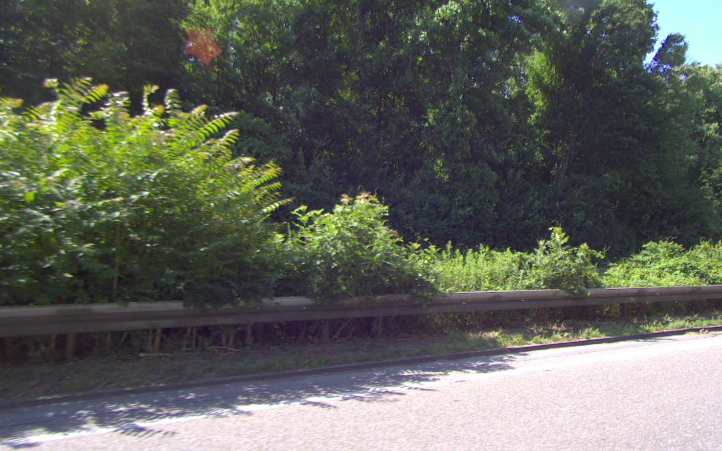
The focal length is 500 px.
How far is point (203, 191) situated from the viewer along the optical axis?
21.6 ft

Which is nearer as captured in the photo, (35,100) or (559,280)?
(35,100)

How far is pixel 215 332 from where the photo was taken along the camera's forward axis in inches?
255

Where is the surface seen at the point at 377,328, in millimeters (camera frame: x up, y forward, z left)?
(-1516, 7660, -256)

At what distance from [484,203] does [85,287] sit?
26472mm

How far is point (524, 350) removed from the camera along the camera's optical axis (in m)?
7.47

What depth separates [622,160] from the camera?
36.9 m

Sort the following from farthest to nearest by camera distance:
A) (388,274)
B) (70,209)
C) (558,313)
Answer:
(558,313) > (388,274) > (70,209)

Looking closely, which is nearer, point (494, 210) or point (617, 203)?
point (494, 210)

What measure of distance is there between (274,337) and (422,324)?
2.59 m

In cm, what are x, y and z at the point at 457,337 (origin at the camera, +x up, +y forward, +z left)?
(-165, 757, -149)

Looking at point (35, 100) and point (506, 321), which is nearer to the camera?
point (35, 100)

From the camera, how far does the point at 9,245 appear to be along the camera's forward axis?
5.59m

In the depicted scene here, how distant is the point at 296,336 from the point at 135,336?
84.8 inches

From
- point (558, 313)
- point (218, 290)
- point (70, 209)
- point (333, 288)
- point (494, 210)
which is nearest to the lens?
point (70, 209)

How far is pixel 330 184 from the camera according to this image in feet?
83.7

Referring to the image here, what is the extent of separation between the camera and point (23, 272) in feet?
17.2

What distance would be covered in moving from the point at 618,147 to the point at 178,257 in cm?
3695

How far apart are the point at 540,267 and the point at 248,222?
18.3 feet

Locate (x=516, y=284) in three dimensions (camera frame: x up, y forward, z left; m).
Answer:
(-1.01, 8.82, -2.77)

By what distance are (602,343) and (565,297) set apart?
1.21 metres

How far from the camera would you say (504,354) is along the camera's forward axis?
7.19m

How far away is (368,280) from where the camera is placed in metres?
7.19
